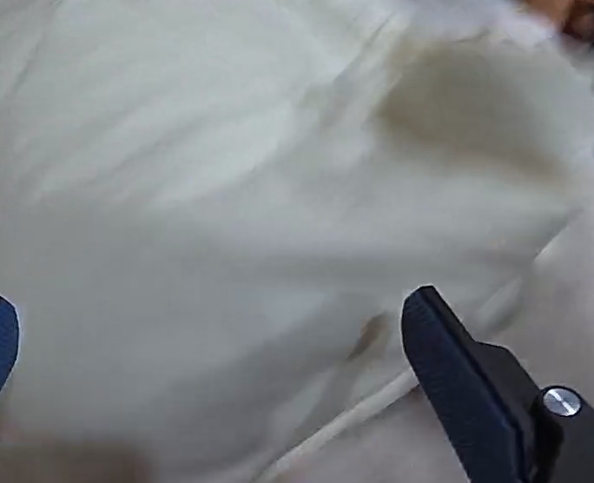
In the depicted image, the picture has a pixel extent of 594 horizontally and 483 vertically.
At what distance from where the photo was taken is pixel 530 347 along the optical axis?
0.311 m

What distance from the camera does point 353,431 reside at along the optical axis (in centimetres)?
23.3

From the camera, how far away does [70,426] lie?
0.187 meters

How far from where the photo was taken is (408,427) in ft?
0.802

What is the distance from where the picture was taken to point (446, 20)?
58.0 cm
